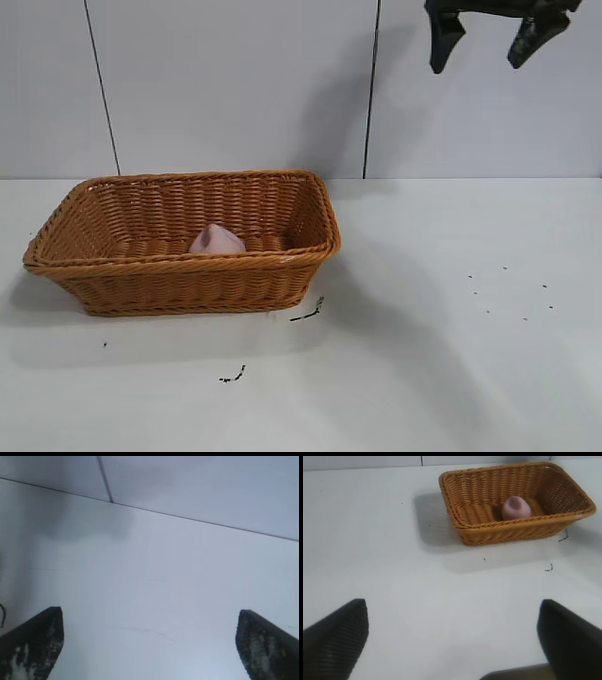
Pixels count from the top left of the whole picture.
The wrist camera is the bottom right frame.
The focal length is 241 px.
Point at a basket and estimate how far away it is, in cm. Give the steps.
Pixel: (513, 527)
Opposite edges: (446, 510), (586, 494)
Span in the image = sqrt((586 - 446)^2 + (510 - 494)^2) = 141 px
True span ≈ 26.0 cm
Distance from the camera = focal length * true span / span in the image = 241 * 26.0 / 141 = 44.4 cm
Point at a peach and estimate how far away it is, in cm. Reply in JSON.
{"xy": [516, 506], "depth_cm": 47.6}
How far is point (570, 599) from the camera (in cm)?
40.5
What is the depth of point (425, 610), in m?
0.382
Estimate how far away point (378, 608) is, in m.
0.382
